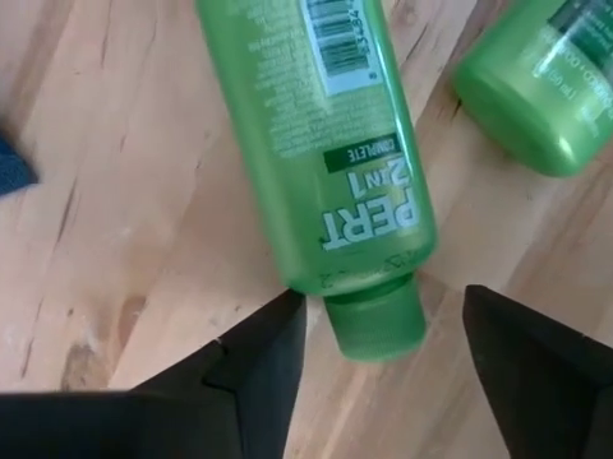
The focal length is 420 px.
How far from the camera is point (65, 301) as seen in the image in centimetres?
11.8

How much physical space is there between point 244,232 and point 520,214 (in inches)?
3.01

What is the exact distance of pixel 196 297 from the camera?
0.116m

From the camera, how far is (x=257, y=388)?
67 mm

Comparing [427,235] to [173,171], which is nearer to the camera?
[427,235]

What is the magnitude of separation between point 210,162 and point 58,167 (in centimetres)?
3.8

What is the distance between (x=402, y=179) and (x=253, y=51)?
40mm

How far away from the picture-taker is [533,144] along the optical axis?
8.9 cm

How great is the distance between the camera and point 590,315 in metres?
0.113

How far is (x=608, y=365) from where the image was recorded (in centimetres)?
5.9

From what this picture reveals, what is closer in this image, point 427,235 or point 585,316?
point 427,235

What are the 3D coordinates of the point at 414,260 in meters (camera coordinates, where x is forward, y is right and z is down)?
(0.089, 0.024, 0.007)

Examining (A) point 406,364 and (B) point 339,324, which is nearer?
(B) point 339,324

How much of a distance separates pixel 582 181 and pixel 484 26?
5.1cm

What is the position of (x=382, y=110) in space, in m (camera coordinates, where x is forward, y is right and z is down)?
(0.086, 0.016, -0.025)

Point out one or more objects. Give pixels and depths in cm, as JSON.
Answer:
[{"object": "green bottle", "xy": [318, 140], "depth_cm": 8.6}]

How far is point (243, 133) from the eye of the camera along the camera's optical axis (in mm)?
89

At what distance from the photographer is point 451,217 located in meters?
0.111
